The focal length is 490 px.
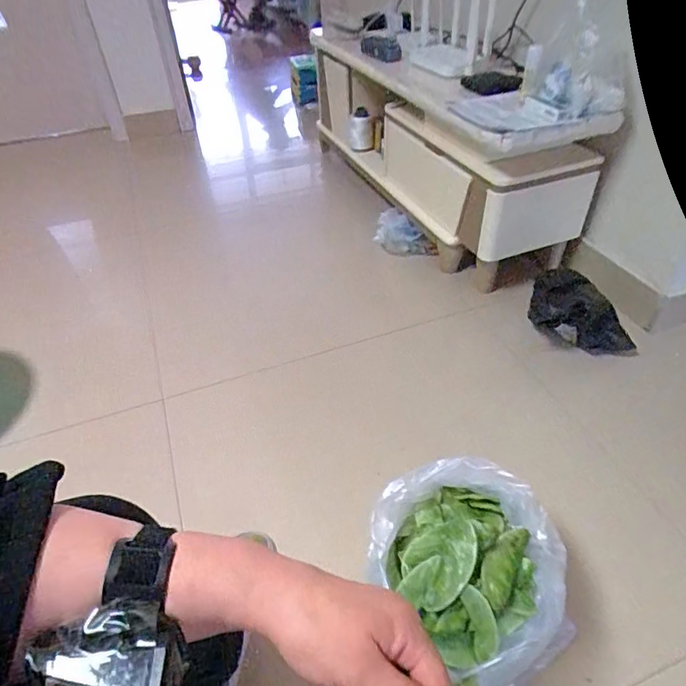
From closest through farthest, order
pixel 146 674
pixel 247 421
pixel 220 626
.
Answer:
pixel 146 674 < pixel 220 626 < pixel 247 421

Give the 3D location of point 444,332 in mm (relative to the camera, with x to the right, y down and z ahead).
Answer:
(262, -26, 1273)

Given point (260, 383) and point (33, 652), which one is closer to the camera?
point (33, 652)

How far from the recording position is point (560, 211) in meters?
1.17

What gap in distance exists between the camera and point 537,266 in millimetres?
1281

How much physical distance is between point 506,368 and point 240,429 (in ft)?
2.24

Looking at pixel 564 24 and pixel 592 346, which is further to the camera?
pixel 592 346

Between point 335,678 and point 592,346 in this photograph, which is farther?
point 592,346

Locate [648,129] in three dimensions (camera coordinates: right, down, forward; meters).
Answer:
(0.686, -0.479, 1.107)

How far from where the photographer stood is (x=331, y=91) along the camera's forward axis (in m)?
1.72

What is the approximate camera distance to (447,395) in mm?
1250

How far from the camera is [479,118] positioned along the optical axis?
1.06 meters

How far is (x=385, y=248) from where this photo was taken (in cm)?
151.5

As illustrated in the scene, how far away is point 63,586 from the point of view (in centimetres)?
29.2

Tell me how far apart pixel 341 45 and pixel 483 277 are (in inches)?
35.60

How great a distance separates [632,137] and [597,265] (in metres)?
0.30

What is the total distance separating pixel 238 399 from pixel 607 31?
1.09 meters

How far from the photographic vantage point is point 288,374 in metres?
1.25

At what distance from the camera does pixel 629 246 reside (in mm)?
1220

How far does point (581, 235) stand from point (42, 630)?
132.9 cm

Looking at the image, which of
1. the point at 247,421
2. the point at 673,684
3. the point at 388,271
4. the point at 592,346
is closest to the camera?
the point at 673,684

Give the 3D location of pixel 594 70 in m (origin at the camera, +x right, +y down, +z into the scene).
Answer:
(0.487, -0.529, 0.958)

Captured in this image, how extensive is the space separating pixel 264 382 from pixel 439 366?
0.45 m
